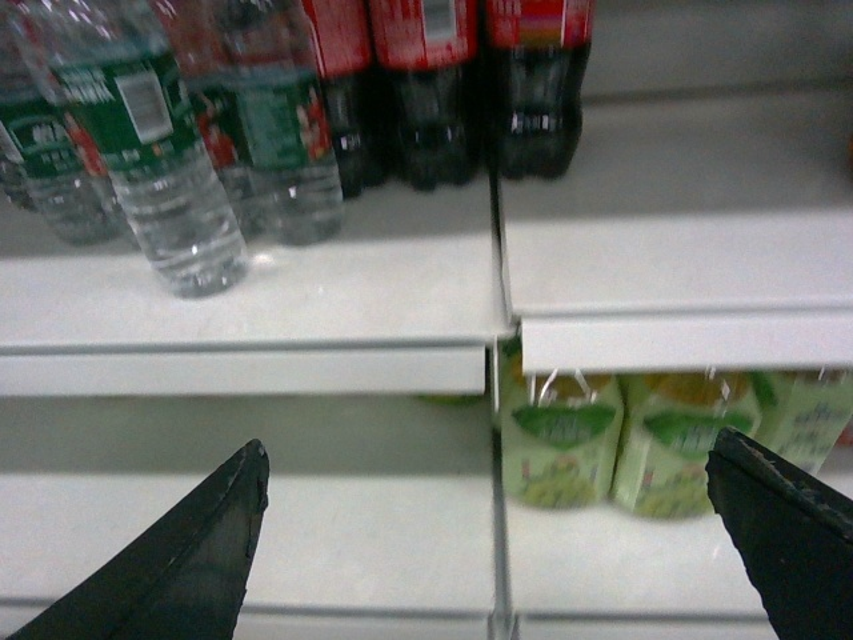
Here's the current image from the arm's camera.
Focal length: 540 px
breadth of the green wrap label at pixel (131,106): 2.3 inches.
